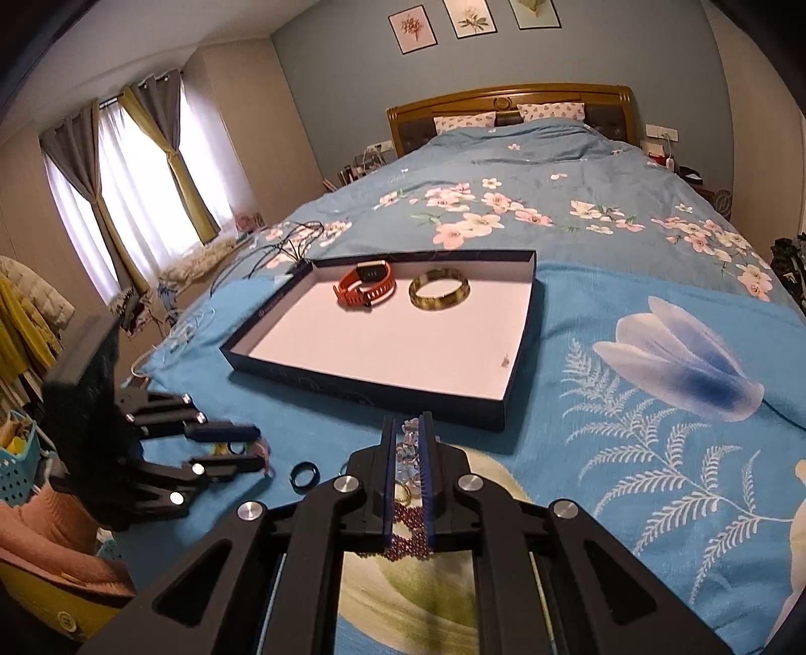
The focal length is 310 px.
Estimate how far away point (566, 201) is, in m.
0.689
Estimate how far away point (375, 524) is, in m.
0.066
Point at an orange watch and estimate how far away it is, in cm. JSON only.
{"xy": [365, 273], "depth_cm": 36.5}
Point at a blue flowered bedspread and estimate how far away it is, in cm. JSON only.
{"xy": [656, 392], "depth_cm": 16.0}
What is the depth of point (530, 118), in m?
1.411
